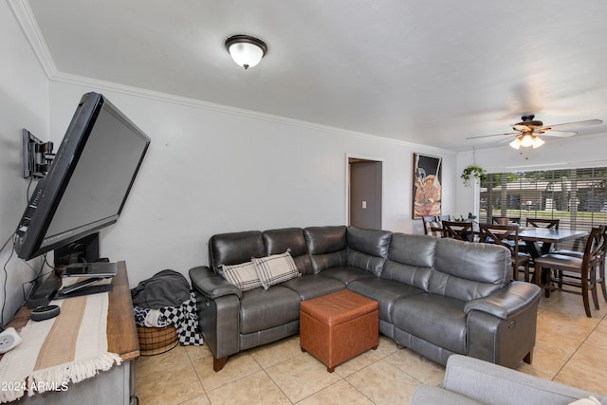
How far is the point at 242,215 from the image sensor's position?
345 cm

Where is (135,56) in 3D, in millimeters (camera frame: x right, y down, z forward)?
(-1260, -1093, 2125)

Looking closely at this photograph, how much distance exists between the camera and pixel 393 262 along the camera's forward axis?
313cm

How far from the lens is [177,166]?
3002 millimetres

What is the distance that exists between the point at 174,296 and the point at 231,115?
206cm

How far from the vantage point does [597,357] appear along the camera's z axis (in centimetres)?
240

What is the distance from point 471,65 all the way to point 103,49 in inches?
109

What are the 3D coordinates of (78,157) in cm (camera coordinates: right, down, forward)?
(-96, -19, 121)

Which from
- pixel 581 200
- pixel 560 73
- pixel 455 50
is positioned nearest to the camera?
pixel 455 50

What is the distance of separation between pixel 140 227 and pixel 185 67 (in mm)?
1567

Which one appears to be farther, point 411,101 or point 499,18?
point 411,101

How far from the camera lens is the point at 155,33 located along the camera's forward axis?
182 centimetres

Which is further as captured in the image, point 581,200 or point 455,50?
point 581,200

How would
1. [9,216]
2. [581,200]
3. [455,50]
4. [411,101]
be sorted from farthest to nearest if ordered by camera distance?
[581,200]
[411,101]
[455,50]
[9,216]

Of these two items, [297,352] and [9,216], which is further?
[297,352]

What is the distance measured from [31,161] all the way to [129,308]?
3.77 ft

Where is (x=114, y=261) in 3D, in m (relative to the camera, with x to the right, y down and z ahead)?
(-1.78, 0.55, 2.67)

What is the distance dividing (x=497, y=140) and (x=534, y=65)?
10.9ft

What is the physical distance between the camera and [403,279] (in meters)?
2.93

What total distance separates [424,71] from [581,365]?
8.86 ft

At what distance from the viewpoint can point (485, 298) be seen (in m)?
2.07

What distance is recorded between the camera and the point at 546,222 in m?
4.73

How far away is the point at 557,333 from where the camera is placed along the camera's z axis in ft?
9.20
